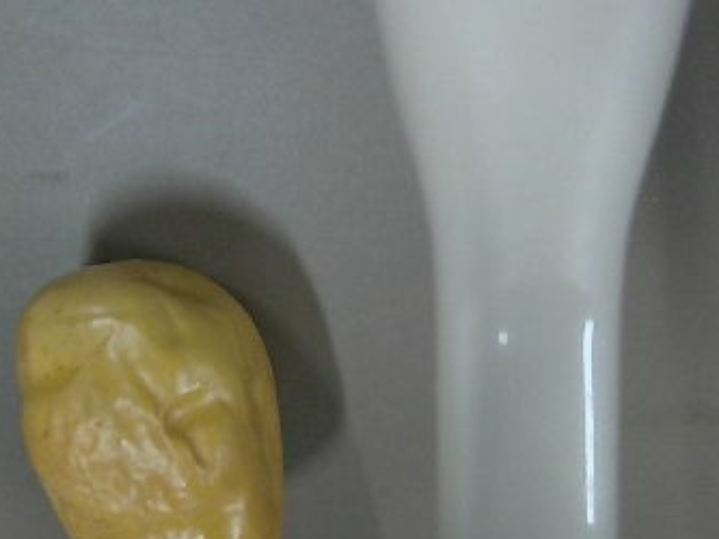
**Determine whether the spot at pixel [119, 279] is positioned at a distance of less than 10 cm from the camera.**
no

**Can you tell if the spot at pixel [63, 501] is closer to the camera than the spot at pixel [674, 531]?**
yes

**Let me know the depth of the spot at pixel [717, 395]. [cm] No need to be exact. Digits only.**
28

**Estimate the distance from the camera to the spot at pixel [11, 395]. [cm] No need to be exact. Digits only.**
30

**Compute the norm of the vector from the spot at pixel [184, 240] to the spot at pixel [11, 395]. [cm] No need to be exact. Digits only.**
7

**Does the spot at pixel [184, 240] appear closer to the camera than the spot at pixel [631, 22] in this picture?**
no

